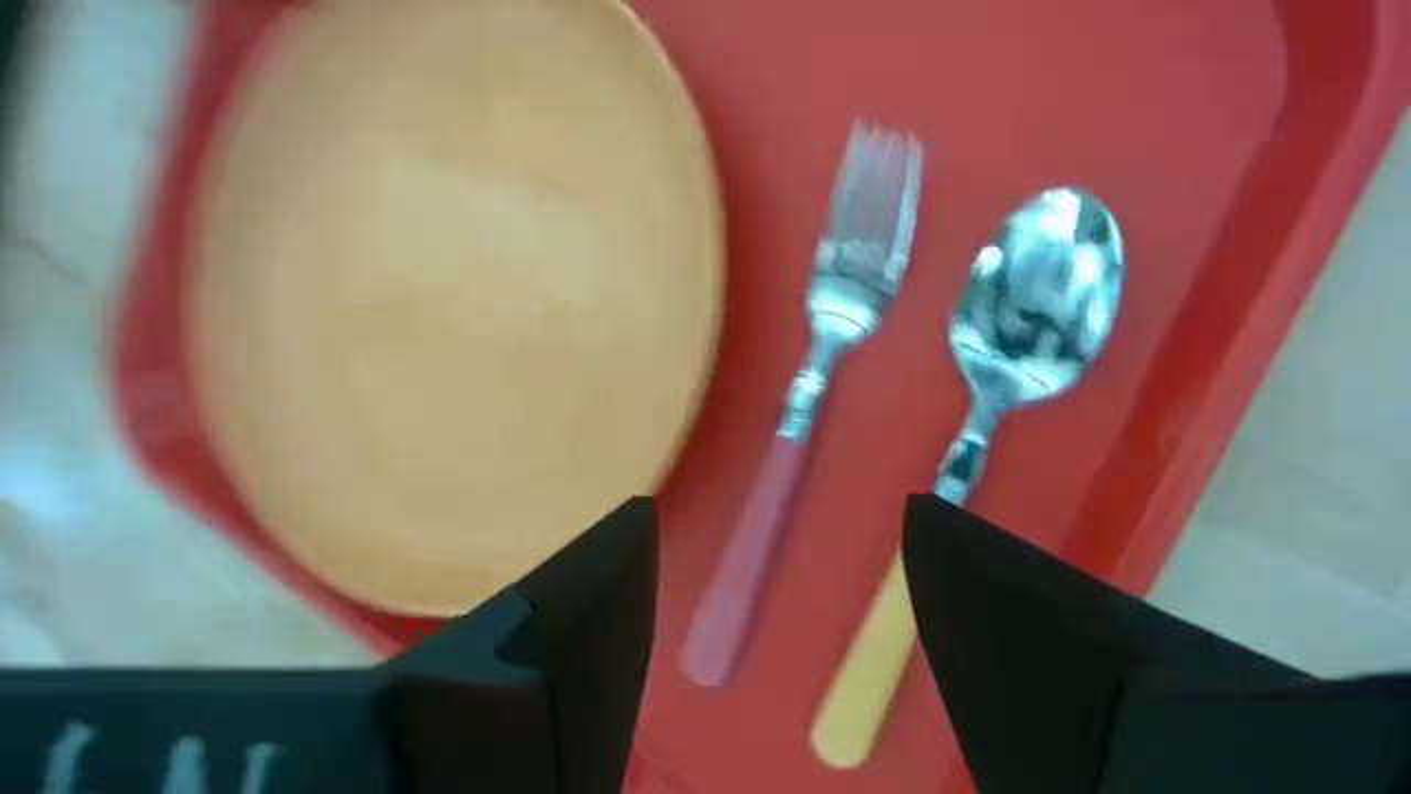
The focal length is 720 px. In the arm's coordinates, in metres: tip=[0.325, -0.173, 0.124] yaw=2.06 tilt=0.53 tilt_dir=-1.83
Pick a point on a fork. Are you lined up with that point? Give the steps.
Fork: at (865, 245)
Spot straight below the gripper: (900, 458)
Offset right in the image ~ -0.009 m
Offset up in the image ~ 0.065 m
Image right, in the arm's axes = (cos(yaw), sin(yaw)) = (cos(2.06), sin(2.06)) = (-0.470, 0.883)
Image up, in the arm's axes = (-sin(yaw), cos(yaw)) = (-0.883, -0.470)
Move = offset right * image right + offset up * image up = -0.009 * (-0.470, 0.883) + 0.065 * (-0.883, -0.470) = (-0.053, -0.038) m
Target = tip + move = (0.325, -0.173) + (-0.053, -0.038) = (0.272, -0.211) m
Distance to move = sqrt((-0.053)**2 + (-0.038)**2) = 0.065 m
Lined up (within 0.02 m)? 0.065 >= 0.02, so no
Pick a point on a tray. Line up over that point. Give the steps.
Tray: at (1213, 109)
Spot straight below the gripper: (900, 458)
Offset right in the image ~ 0.082 m
Offset up in the image ~ 0.097 m
Image right, in the arm's axes = (cos(yaw), sin(yaw)) = (cos(2.06), sin(2.06)) = (-0.470, 0.883)
Image up, in the arm's axes = (-sin(yaw), cos(yaw)) = (-0.883, -0.470)
Move = offset right * image right + offset up * image up = 0.082 * (-0.470, 0.883) + 0.097 * (-0.883, -0.470) = (-0.124, 0.027) m
Target = tip + move = (0.325, -0.173) + (-0.124, 0.027) = (0.201, -0.146) m
Distance to move = sqrt((-0.124)**2 + 0.027**2) = 0.127 m
Lined up already (within 0.02 m)? 0.127 >= 0.02, so no
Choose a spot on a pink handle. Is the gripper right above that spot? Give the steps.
Pink handle: at (722, 620)
Spot straight below the gripper: (900, 458)
Offset right in the image ~ -0.060 m
Offset up in the image ~ -0.059 m
Image right, in the arm's axes = (cos(yaw), sin(yaw)) = (cos(2.06), sin(2.06)) = (-0.470, 0.883)
Image up, in the arm's axes = (-sin(yaw), cos(yaw)) = (-0.883, -0.470)
Move = offset right * image right + offset up * image up = -0.060 * (-0.470, 0.883) + (-0.059) * (-0.883, -0.470) = (0.080, -0.025) m
Target = tip + move = (0.325, -0.173) + (0.080, -0.025) = (0.405, -0.198) m
Distance to move = sqrt(0.080**2 + (-0.025)**2) = 0.084 m
Lined up (within 0.02 m)? 0.084 >= 0.02, so no
